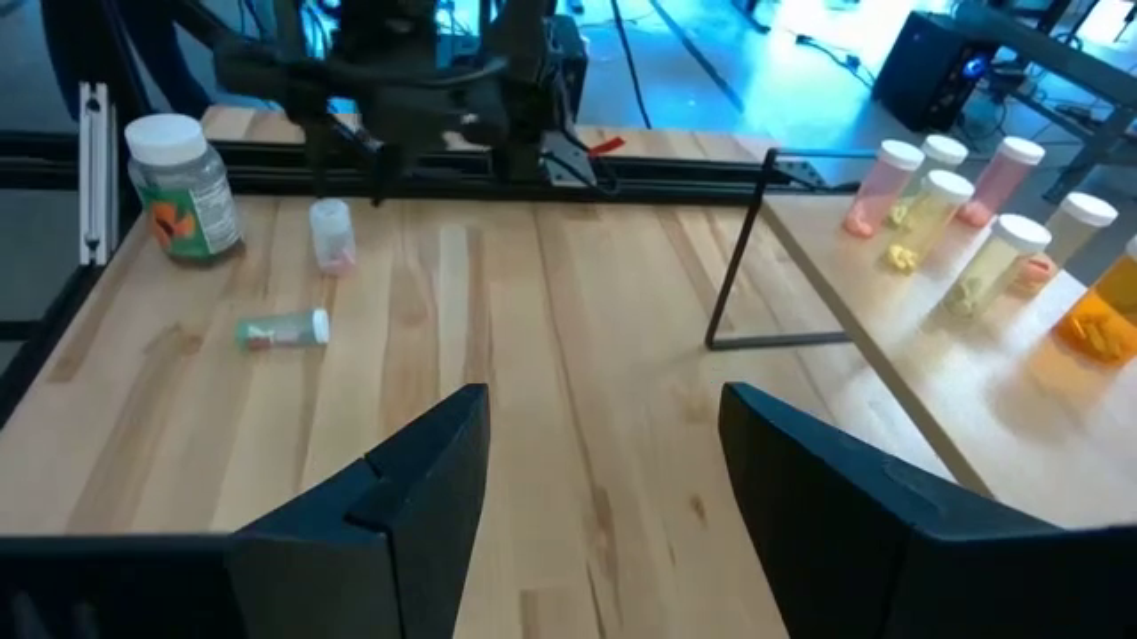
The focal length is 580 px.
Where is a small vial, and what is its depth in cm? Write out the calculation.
Pixel: (1017, 240)
Edge pixels: (963, 317), (1029, 220)
Apparent size = √((1029 - 963)² + (317 - 220)²) = 117 px
Real size ≈ 6.3 cm
Depth = focal length · real size / apparent size = 580 · 6.3 / 117 = 31.2 cm
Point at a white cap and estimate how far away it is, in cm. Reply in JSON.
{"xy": [167, 142], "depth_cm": 42.1}
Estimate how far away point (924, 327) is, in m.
0.33
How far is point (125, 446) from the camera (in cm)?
36.6
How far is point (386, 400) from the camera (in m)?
0.42
